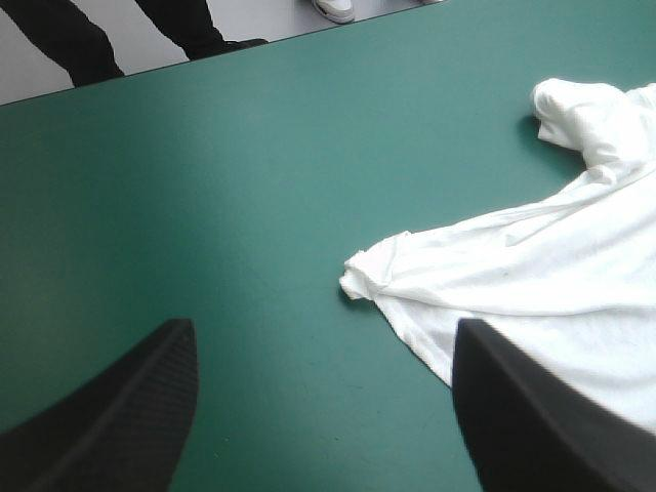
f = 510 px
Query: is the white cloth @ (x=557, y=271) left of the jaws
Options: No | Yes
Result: No
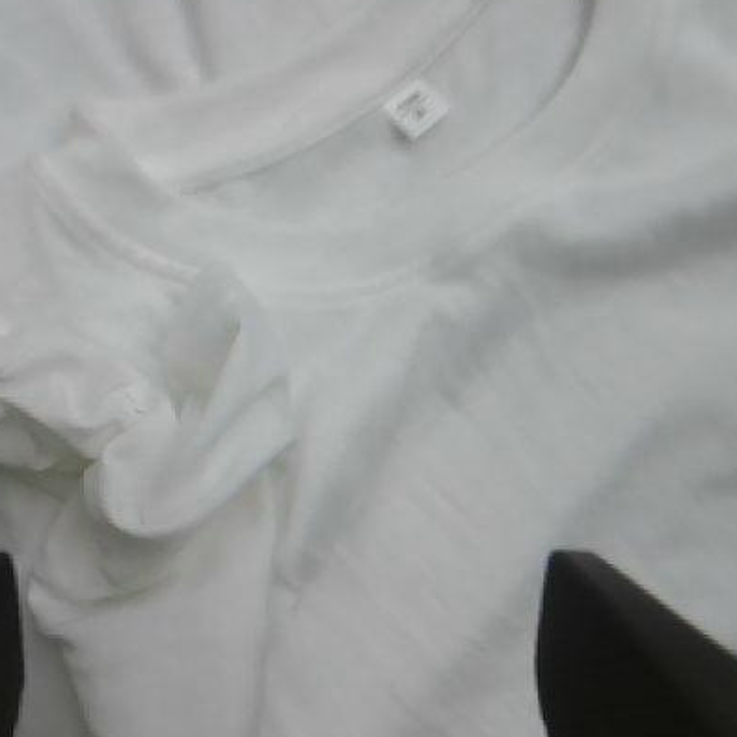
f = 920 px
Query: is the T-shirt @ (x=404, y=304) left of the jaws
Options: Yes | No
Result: No
